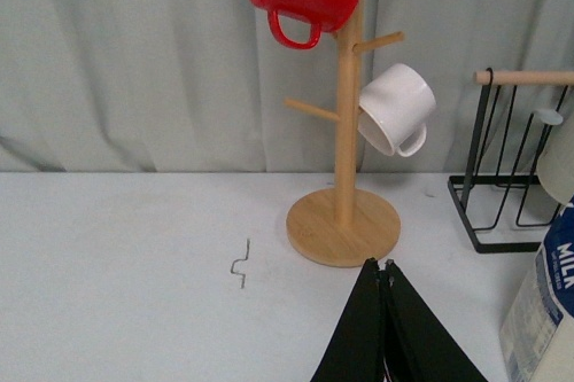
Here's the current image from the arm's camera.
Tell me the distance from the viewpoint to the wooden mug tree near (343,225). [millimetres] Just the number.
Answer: 496
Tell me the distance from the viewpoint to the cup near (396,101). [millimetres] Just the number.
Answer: 436
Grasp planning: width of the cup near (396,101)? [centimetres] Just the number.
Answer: 8.3
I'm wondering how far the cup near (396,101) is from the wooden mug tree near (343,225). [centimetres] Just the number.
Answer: 14.7
